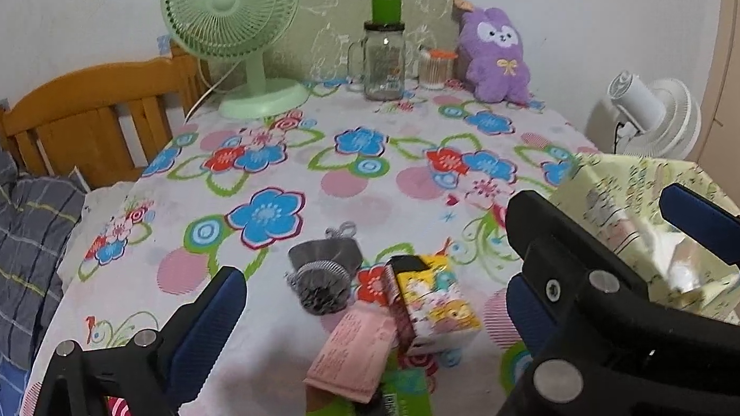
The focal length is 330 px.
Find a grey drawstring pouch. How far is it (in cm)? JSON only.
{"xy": [321, 274], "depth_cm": 21.9}
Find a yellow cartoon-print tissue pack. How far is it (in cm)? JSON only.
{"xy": [438, 306], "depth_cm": 20.5}
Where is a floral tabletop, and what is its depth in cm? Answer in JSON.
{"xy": [318, 179], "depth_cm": 38.0}
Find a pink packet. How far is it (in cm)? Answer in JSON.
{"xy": [350, 354], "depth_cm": 17.9}
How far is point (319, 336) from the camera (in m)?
0.22
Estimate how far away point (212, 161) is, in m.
0.42
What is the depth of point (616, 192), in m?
0.24
